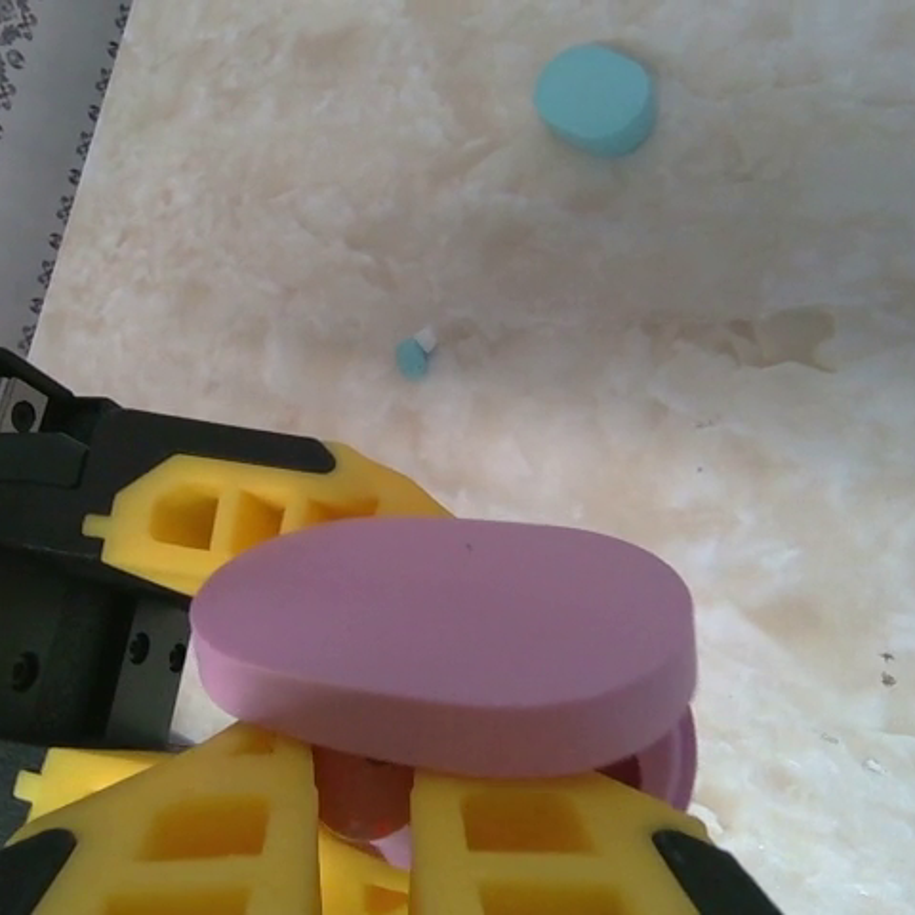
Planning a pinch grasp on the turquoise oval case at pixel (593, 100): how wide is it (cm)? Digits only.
6.1

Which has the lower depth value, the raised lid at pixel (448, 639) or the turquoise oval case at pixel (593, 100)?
raised lid

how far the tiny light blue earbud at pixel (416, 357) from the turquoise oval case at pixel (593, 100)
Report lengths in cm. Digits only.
14.6

